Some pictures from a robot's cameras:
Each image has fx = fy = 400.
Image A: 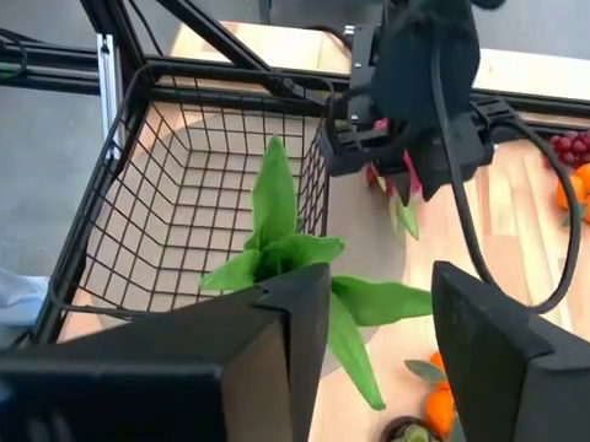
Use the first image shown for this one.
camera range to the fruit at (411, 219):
44 centimeters
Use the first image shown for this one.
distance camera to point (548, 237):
49 centimeters
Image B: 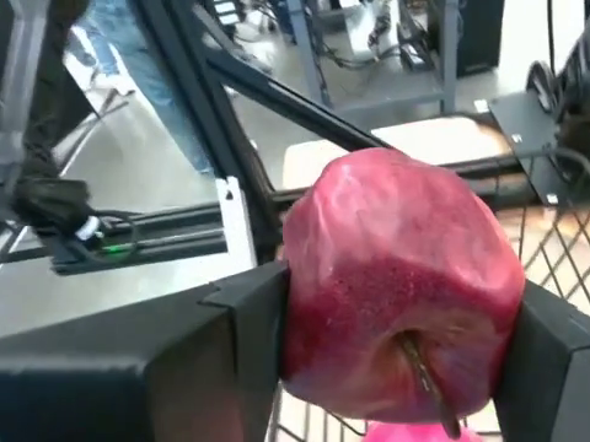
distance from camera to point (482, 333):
8 centimeters
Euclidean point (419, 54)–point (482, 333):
188 centimeters
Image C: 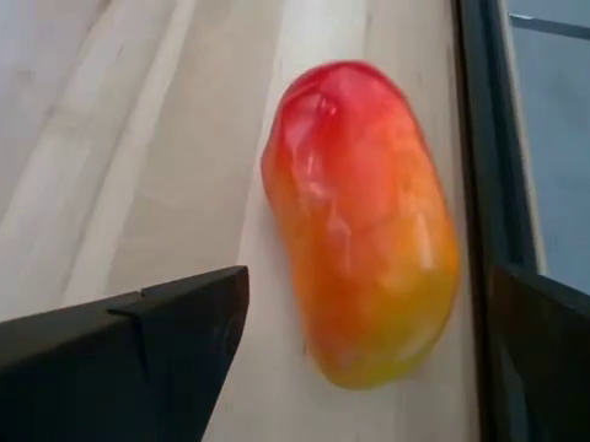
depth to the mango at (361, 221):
11 centimeters
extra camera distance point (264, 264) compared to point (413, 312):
5 centimeters
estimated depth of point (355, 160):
11 centimeters
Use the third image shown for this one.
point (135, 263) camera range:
16 centimeters
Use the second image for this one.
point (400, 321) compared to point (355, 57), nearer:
point (400, 321)
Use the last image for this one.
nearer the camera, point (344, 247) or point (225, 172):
point (344, 247)
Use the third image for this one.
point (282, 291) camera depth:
15 centimeters
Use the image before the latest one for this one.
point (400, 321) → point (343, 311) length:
1 centimeter
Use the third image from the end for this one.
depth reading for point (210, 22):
48 centimeters
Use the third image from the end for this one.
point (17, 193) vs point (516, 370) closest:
point (516, 370)
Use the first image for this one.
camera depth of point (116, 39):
51 centimeters
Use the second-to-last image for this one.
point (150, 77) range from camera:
172 centimeters
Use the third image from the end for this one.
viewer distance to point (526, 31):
182 centimeters
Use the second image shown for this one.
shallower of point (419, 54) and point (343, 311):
point (343, 311)
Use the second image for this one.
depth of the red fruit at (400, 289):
7 centimeters
